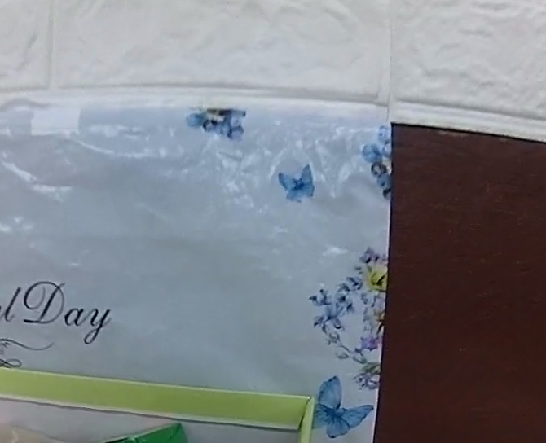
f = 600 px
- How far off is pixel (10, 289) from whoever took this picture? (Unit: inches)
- Approx. 13.0 inches.
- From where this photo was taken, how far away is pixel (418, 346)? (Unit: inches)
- Approx. 12.5 inches.
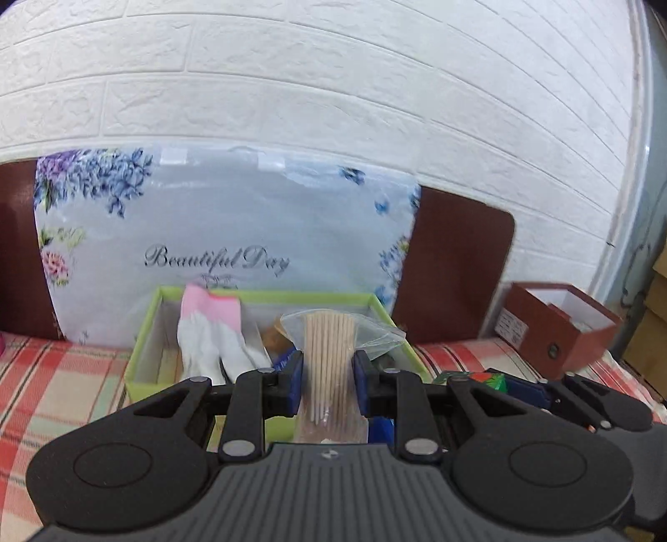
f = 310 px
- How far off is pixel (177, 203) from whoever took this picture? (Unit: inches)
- Approx. 11.4 inches.
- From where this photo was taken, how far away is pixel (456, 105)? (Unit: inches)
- Approx. 13.4 inches.
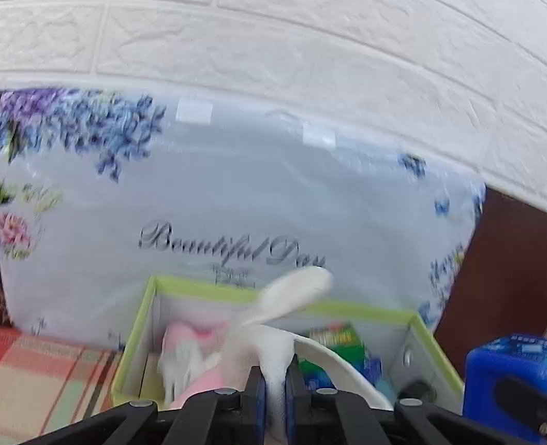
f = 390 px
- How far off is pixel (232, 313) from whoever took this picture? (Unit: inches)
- Approx. 14.0 inches.
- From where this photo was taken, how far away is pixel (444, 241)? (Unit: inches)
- Approx. 14.1 inches.
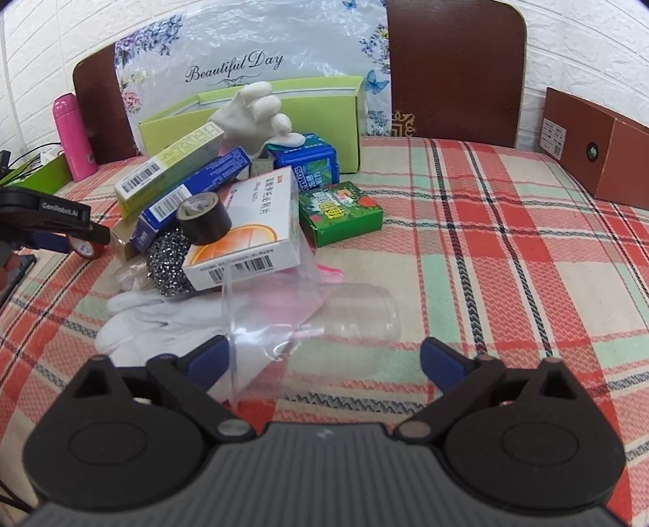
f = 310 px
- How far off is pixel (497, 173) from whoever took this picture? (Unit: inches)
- Approx. 12.2 inches.
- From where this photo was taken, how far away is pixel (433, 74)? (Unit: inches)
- Approx. 14.0 inches.
